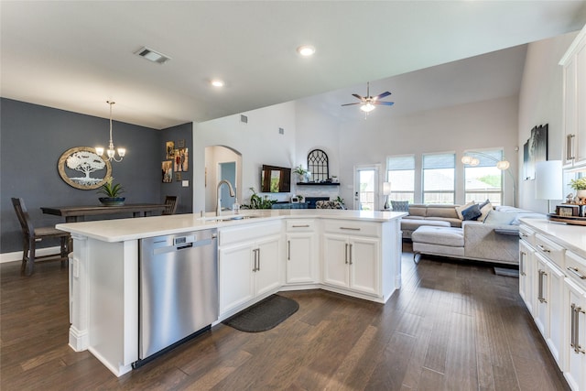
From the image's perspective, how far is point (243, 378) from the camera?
1551 millimetres

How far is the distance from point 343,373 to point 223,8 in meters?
2.68

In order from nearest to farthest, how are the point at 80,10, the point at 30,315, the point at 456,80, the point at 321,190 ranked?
the point at 80,10, the point at 30,315, the point at 456,80, the point at 321,190

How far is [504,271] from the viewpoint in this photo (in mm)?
3586

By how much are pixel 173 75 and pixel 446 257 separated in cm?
505

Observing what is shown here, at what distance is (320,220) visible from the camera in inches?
115

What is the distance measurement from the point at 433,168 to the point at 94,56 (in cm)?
808

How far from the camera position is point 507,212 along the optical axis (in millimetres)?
3969

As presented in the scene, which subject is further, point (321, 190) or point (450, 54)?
point (321, 190)

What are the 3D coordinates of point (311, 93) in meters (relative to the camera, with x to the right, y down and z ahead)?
(0.27, -1.47, 3.72)

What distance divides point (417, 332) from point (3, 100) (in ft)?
20.9

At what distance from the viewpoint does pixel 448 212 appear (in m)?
6.45

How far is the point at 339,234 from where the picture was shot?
2803 millimetres

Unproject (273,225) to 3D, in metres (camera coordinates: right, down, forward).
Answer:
(-0.21, 0.32, 2.72)

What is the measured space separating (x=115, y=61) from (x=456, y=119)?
8049 mm

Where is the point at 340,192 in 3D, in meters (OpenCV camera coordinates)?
(1.71, -0.10, 9.32)

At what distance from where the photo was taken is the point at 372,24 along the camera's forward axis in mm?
2117

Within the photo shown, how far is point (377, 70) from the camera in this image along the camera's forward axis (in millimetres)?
2957

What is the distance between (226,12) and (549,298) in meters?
3.08

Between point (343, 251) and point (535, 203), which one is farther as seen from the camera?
point (535, 203)

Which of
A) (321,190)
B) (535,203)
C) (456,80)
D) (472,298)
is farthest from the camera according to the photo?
(321,190)

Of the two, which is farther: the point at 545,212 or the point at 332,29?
the point at 545,212

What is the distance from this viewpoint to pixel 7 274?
3.47 metres
